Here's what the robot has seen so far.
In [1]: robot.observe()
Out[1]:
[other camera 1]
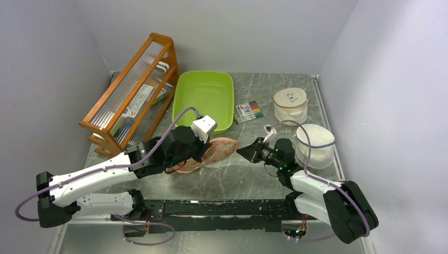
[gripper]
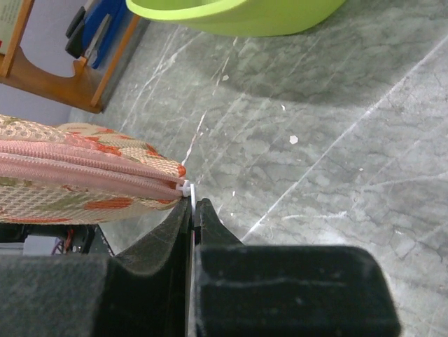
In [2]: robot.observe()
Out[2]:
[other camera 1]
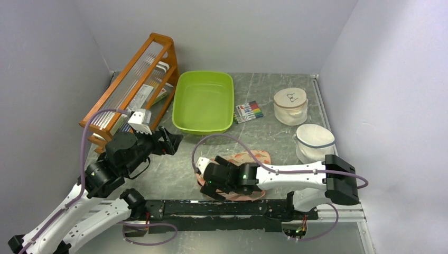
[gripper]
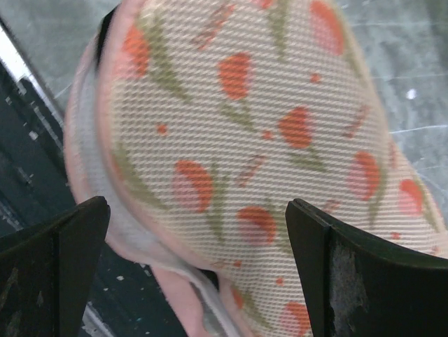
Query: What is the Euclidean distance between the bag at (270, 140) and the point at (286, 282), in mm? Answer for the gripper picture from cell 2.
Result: 92
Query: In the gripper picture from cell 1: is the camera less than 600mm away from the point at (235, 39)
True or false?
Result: True
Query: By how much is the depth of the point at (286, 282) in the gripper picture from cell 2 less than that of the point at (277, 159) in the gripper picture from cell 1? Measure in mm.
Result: 42
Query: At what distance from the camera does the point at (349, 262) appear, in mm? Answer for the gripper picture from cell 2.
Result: 84
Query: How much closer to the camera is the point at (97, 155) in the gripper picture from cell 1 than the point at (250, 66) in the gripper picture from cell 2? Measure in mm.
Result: 26
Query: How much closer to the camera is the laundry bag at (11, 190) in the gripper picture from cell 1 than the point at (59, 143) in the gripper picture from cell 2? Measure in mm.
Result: 71
